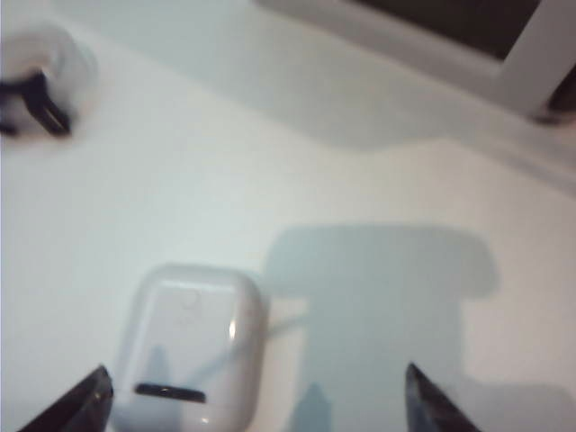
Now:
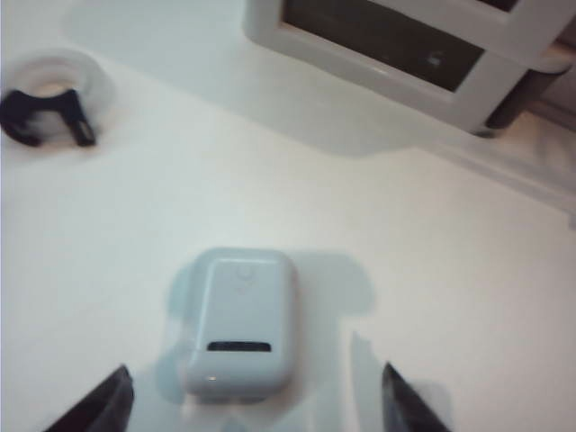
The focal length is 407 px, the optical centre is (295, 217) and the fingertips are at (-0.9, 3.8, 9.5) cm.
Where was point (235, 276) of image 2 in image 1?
[178, 305]
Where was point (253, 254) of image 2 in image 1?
[206, 276]
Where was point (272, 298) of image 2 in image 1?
[216, 335]
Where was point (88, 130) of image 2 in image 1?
[57, 118]
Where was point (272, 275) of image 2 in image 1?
[219, 307]
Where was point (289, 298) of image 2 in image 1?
[237, 337]
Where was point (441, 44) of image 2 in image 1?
out of view
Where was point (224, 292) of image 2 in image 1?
[162, 324]
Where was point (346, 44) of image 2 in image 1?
[370, 3]
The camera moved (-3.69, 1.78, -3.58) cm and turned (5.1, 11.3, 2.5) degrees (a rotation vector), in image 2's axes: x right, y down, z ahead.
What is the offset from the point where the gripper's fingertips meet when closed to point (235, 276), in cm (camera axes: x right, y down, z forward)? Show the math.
In image 1: (178, 305)
Lens distortion: small
Without the rotation = (178, 305) rotated by (-5.1, -11.3, -2.5) degrees = (86, 360)
Shift in x = 86 - 235 = -149 px
Pixels from centre = 86 - 295 = -209 px
Depth = (focal length * move right - pixels from centre * move ahead) / shift = (407 * (-3.69) - (-209) * (-3.58)) / (-149) = (-1501.83 - 748.22) / (-149) = -2250.05 / (-149) = 15.1 cm
Right of the camera = (x - centre x) * depth / focal length = (235 - 295) * 15.1 / 407 = -2.2 cm
Down from the camera = (y - centre y) * depth / focal length = (276 - 217) * 15.1 / 407 = 2.2 cm
Offset = (right, down, depth) - fingertips = (-2.2, 2.2, 15.1) - (-0.9, 3.8, 9.5) = (-1.3, -1.6, 5.6) cm
Between the fingers? no
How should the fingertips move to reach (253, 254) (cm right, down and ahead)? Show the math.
In image 1: (206, 276)
Lens distortion: small
Without the rotation = (206, 276) rotated by (-5.1, -11.3, -2.5) degrees = (118, 325)
Shift in x = 118 - 253 = -135 px
Pixels from centre = 118 - 295 = -177 px
Depth = (focal length * move right - pixels from centre * move ahead) / shift = (407 * (-3.69) - (-177) * (-3.58)) / (-135) = (-1501.83 - 633.66) / (-135) = -2135.49 / (-135) = 15.8 cm
Right of the camera = (x - centre x) * depth / focal length = (253 - 295) * 15.8 / 407 = -1.6 cm
Down from the camera = (y - centre y) * depth / focal length = (254 - 217) * 15.8 / 407 = 1.4 cm
Offset = (right, down, depth) - fingertips = (-1.6, 1.4, 15.8) - (-0.9, 3.8, 9.5) = (-0.7, -2.4, 6.3) cm
Between the fingers? no
